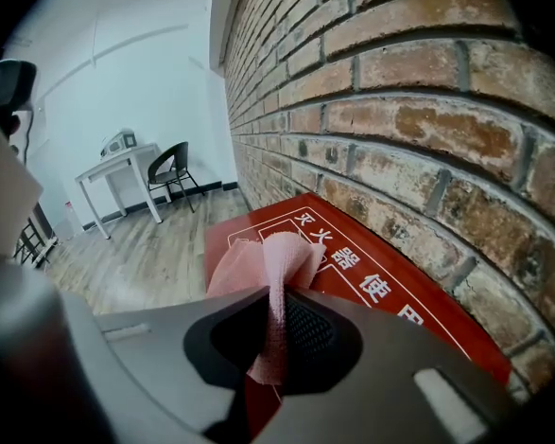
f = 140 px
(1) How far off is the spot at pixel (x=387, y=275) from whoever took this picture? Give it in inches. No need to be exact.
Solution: It's 4 in away.
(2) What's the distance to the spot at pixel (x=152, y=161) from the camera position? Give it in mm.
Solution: Roughly 1300 mm.
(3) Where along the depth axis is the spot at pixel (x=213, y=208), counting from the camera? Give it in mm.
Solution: About 1386 mm.
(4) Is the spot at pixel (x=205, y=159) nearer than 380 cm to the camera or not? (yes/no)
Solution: Yes.
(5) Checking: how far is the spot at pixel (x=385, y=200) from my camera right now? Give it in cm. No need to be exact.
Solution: About 15 cm from the camera.
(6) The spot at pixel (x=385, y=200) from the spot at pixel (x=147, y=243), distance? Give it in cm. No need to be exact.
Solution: Estimated: 153 cm.
